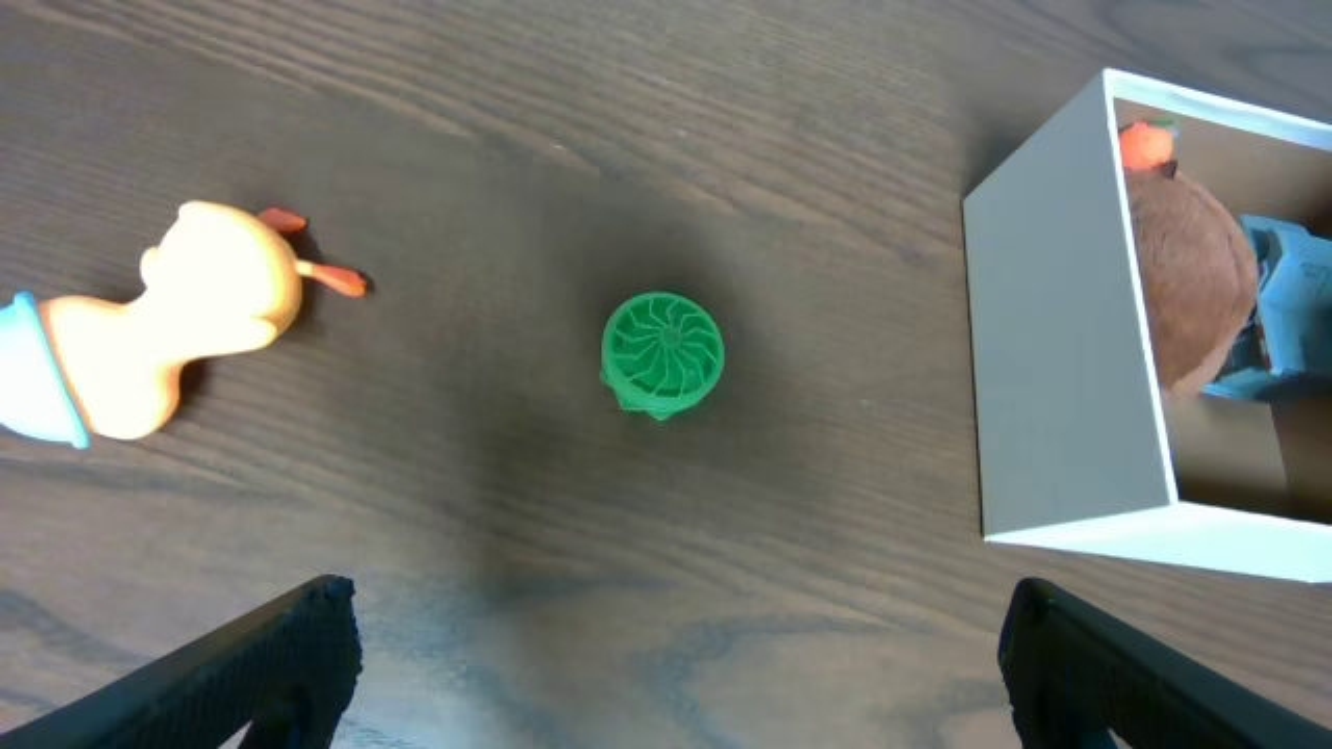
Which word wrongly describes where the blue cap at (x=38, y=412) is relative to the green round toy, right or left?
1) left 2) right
2
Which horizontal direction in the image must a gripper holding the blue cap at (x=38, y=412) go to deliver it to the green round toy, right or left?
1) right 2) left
1
